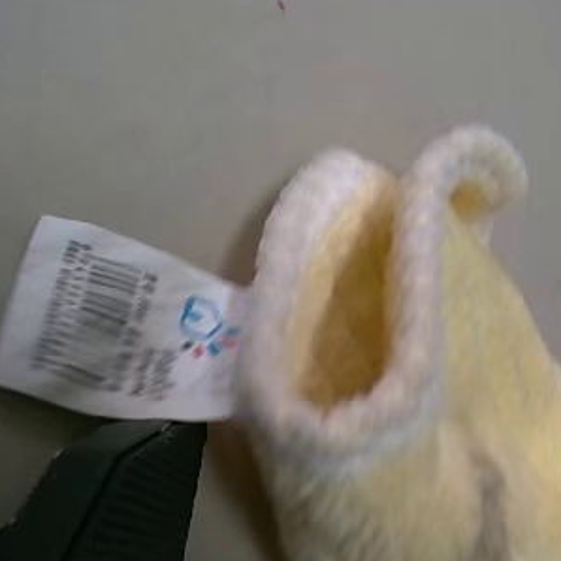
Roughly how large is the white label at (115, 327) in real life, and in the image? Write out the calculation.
Physical size ≈ 2.8 cm
Endpoints: (12, 295), (233, 364)
Size in the image = √((233 − 12)² + (364 − 295)²) = 232 px
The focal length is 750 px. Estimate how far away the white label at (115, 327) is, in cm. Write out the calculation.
Depth = focal length × physical size ÷ size in the image = 750 × 2.8 ÷ 232 = 9.1 cm
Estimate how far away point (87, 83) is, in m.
0.102
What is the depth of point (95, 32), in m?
0.104
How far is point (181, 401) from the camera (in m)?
0.096
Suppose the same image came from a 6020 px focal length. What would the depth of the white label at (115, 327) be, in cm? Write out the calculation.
Depth = focal length × physical size ÷ size in the image = 6020 × 2.8 ÷ 232 = 72.7 cm
